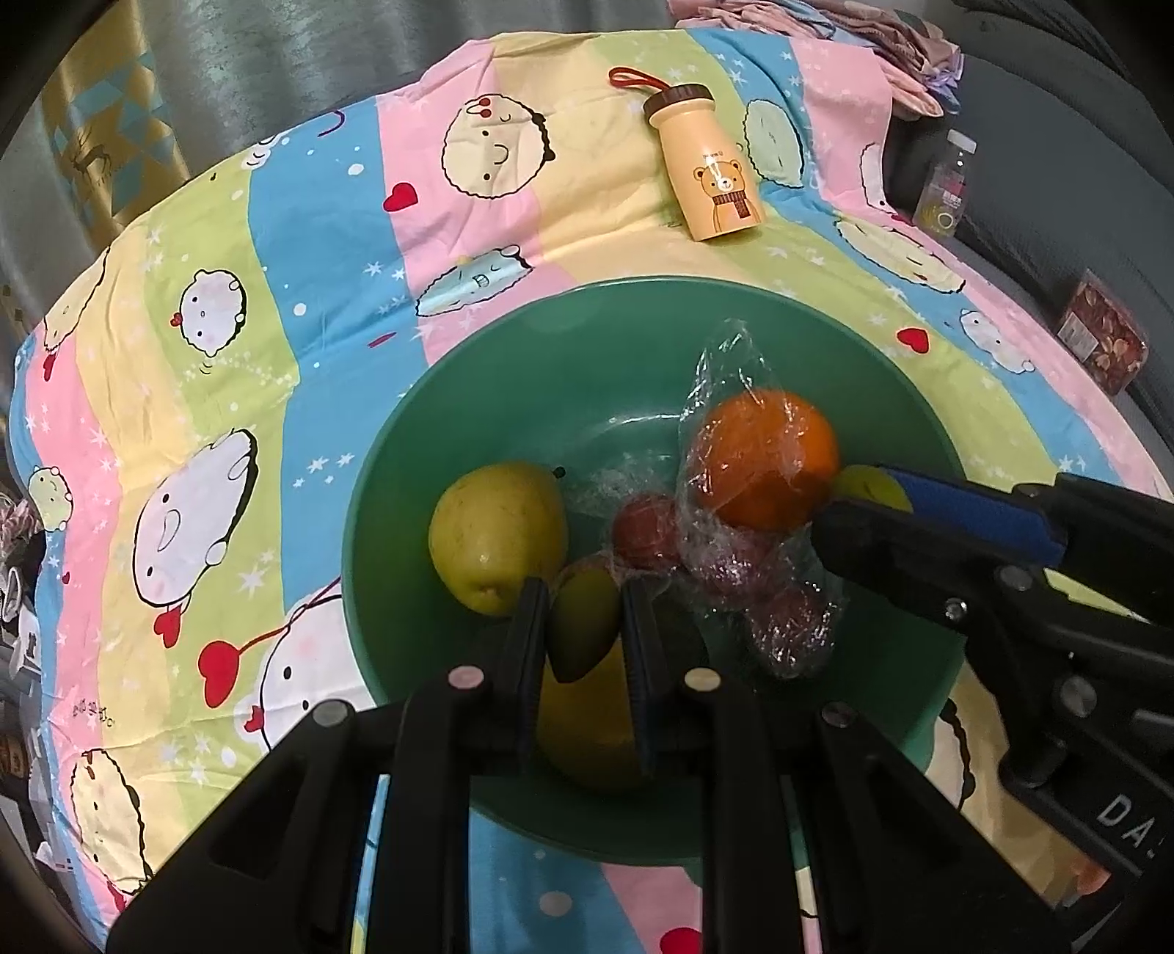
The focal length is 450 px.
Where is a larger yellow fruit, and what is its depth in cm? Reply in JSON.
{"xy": [499, 525], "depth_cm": 15.4}
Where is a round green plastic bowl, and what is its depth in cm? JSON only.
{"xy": [580, 379], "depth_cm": 20.4}
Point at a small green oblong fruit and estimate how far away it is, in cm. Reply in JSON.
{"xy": [585, 610], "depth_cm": 11.0}
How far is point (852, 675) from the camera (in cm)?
12.3
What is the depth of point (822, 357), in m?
0.162
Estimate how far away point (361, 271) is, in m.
0.306
